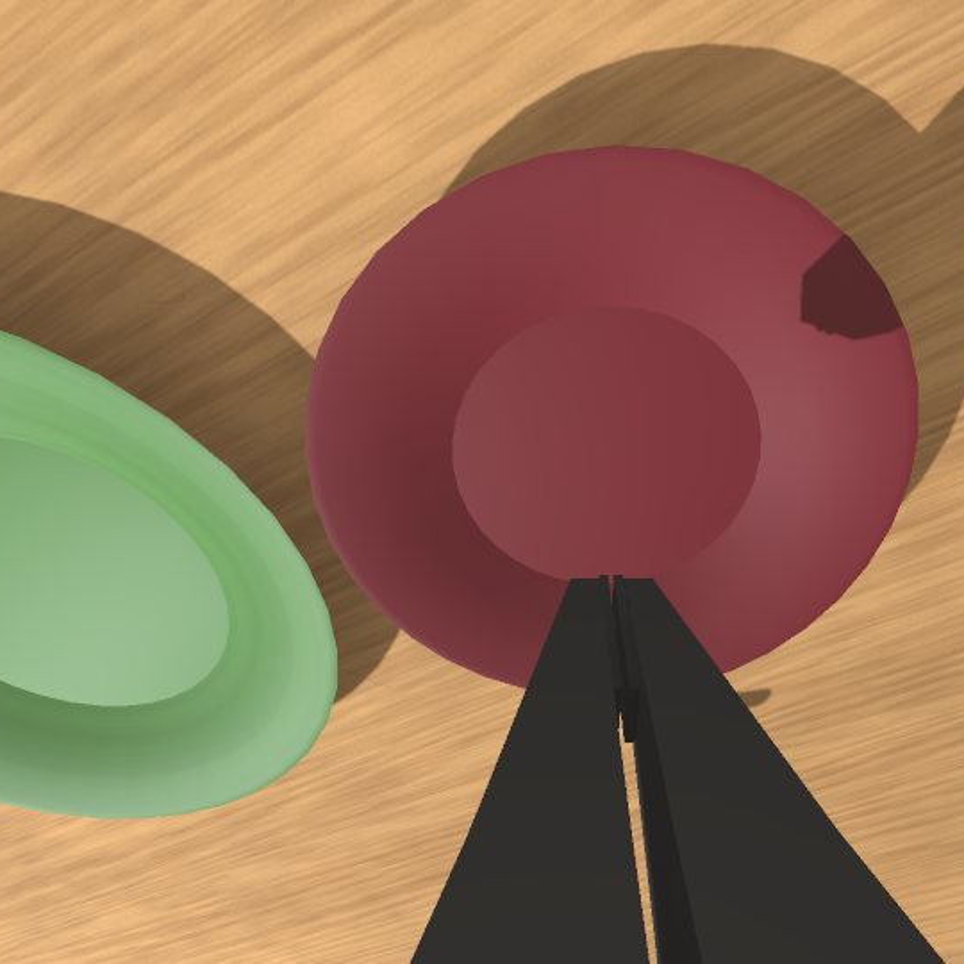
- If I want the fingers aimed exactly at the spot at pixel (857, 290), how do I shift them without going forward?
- 2 in to the right and 2 in up
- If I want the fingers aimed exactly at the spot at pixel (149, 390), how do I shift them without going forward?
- 5 in to the left and 1 in up
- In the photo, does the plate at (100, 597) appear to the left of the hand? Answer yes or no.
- yes
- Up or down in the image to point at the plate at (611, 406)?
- up
